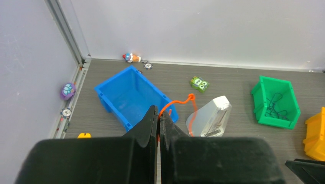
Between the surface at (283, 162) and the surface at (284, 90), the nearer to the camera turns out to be the surface at (283, 162).
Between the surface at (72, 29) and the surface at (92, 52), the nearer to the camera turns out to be the surface at (72, 29).
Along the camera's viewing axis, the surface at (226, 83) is 71 cm out.
